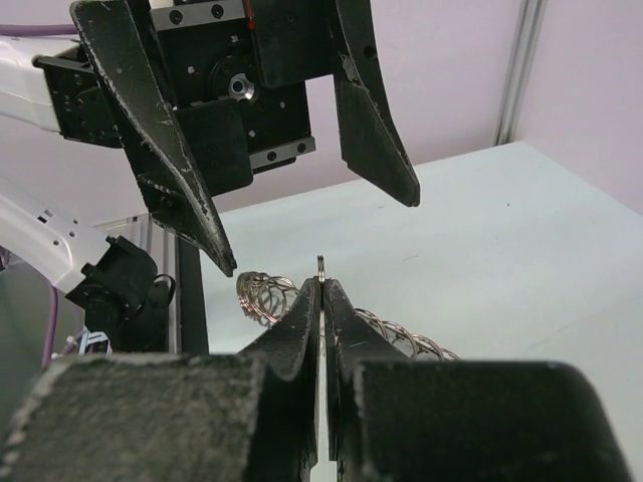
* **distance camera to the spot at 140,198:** 72.8 centimeters.
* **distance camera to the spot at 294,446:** 6.0 centimeters.
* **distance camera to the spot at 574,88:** 67.6 centimeters.
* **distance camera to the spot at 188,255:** 65.7 centimeters.
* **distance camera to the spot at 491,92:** 80.4 centimeters.
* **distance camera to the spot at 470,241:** 61.5 centimeters.
